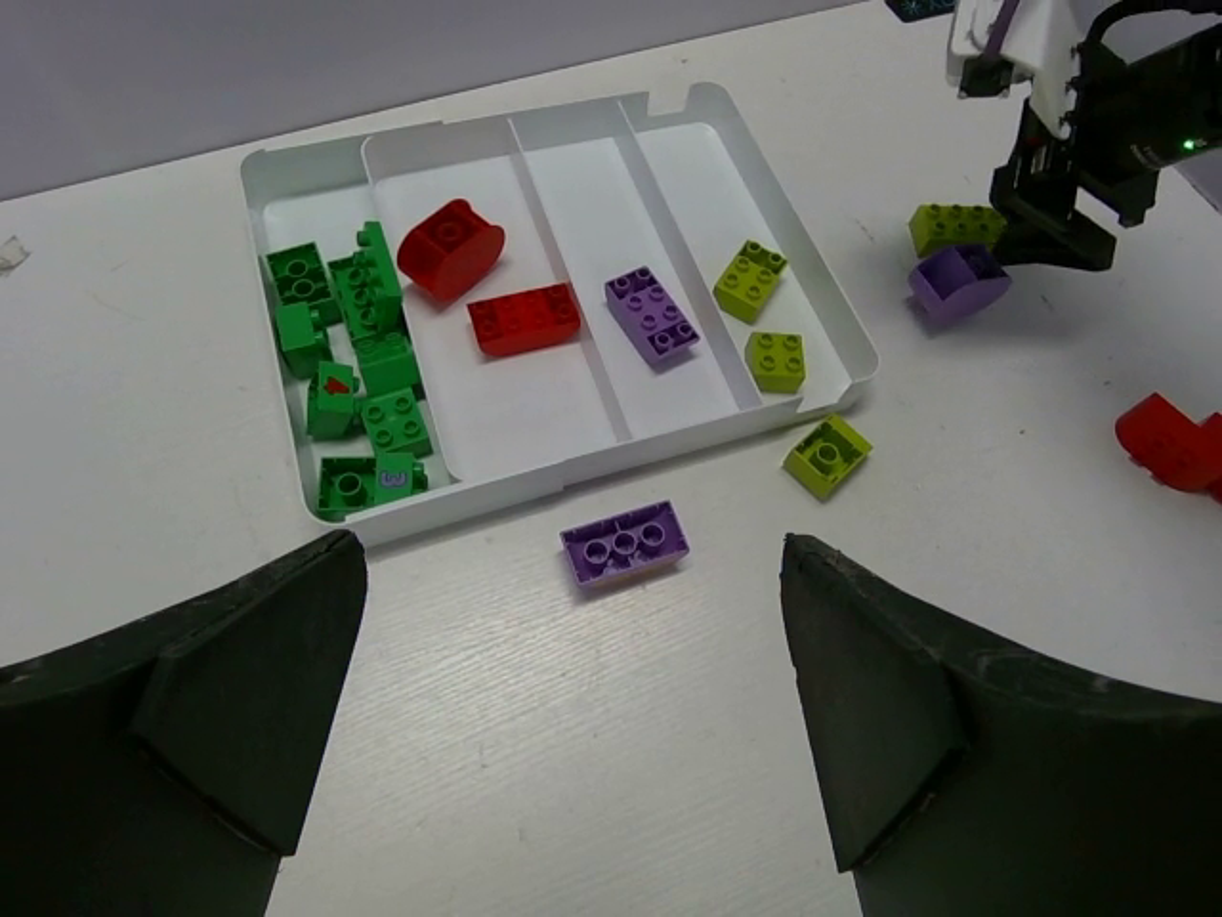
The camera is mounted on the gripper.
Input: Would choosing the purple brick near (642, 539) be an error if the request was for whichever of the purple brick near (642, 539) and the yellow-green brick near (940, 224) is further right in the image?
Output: yes
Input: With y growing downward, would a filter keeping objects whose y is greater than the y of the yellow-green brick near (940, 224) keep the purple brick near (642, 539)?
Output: yes
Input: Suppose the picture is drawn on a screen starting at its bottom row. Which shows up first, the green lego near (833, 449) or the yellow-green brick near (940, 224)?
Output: the green lego
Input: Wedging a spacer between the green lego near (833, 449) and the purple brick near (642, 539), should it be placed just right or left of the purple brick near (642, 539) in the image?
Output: right
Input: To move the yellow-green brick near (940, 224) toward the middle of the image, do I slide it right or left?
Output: left
